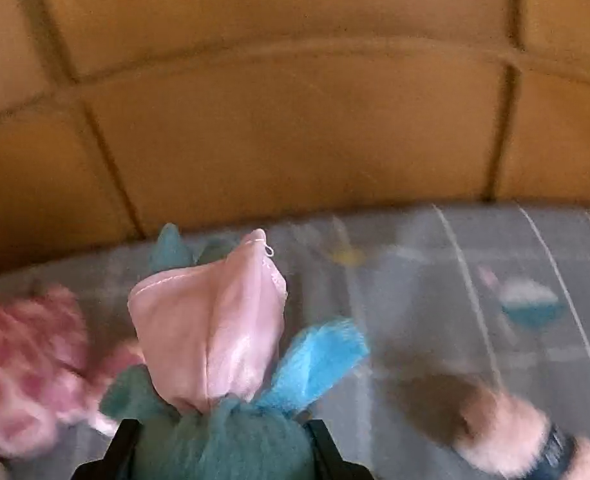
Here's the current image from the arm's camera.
point (161, 86) distance from lens	288 millimeters
point (259, 62) distance from lens	289 millimeters
point (120, 93) distance from lens	284 millimeters
point (378, 101) distance from lens	320 millimeters
point (154, 109) distance from lens	300 millimeters
point (458, 470) distance from lens	192 millimeters
